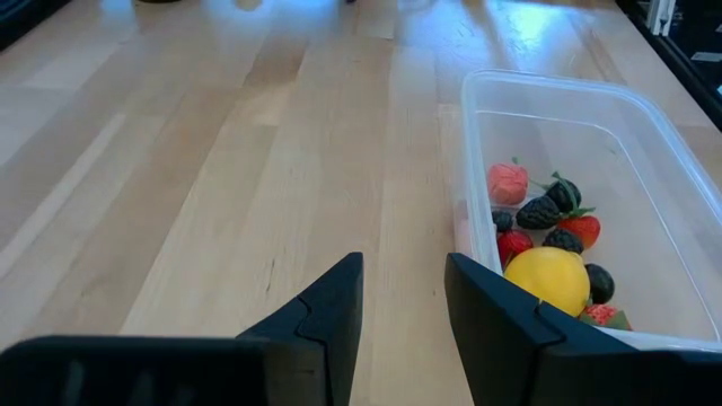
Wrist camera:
In which horizontal direction in the image must the pink ball be moved to line up with the gripper?
left
Considering only horizontal position, should the lemon be moved right or left to be centred in the frame?
left
The pink ball doesn't move. Which direction in the frame, up or down, does the lemon have to travel to reach it?
up
